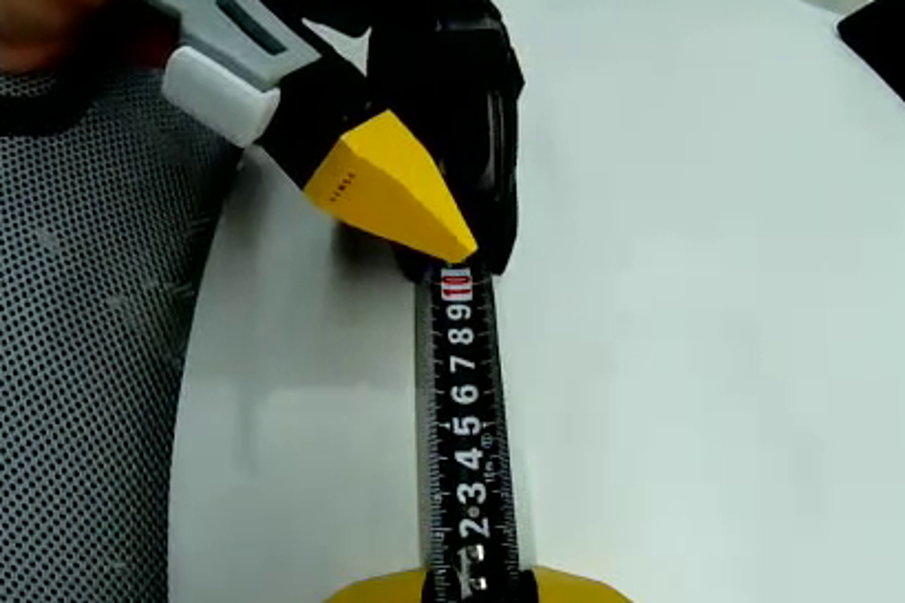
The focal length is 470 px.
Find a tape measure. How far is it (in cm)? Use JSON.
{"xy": [471, 533], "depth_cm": 10.9}
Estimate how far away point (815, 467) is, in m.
0.132
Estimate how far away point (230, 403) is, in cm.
14.9
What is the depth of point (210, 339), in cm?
16.0
